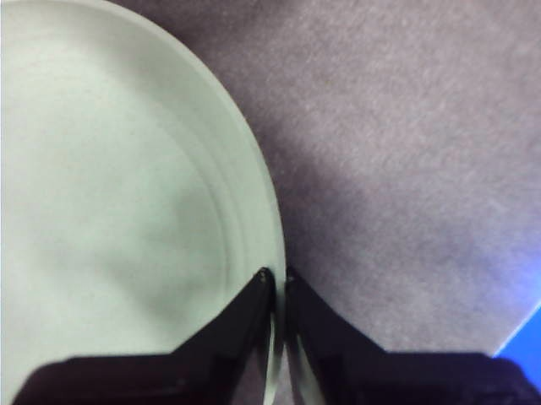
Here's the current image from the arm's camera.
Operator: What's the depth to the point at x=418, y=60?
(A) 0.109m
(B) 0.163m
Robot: B
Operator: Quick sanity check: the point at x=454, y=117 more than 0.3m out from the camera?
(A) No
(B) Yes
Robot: A
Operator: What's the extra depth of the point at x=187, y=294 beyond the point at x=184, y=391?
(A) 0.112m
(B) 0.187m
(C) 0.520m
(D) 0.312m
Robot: A
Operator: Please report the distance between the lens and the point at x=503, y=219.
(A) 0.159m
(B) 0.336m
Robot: A
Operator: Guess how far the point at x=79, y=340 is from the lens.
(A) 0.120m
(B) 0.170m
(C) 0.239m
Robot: B
